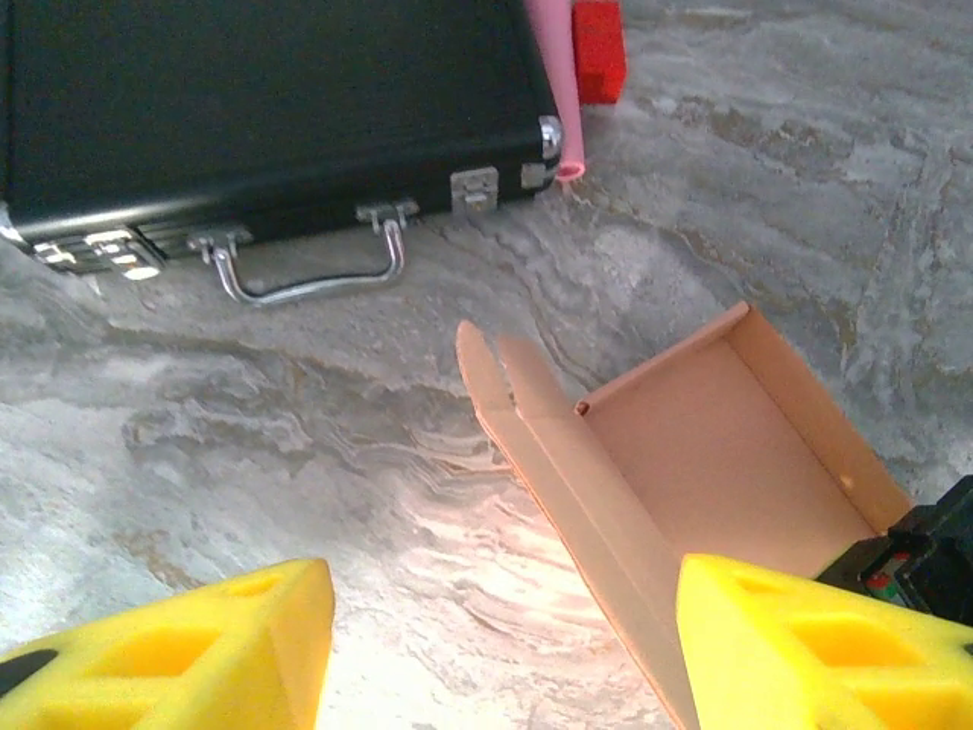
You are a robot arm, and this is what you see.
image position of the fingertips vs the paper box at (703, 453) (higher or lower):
lower
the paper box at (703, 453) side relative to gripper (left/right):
right
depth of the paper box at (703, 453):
334mm
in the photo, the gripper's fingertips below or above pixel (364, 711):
above
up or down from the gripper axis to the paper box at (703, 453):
down
